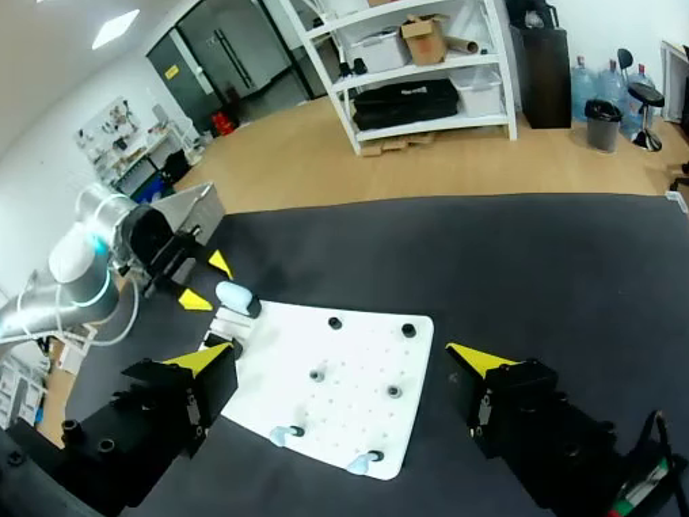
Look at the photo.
How much distance separates the camera from the point at (357, 410)? Answer in a sentence.
The depth is 23.8cm.
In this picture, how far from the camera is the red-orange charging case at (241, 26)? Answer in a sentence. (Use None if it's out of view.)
None
Would you say the point at (164, 53) or the case at (235, 300) is farther from the camera? Answer in a sentence. (Use None if it's out of view.)
I think the point at (164, 53).
Distance of the point at (125, 293) from the lens? Tell me briefly.
58.7cm.
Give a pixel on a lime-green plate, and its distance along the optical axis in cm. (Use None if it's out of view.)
None
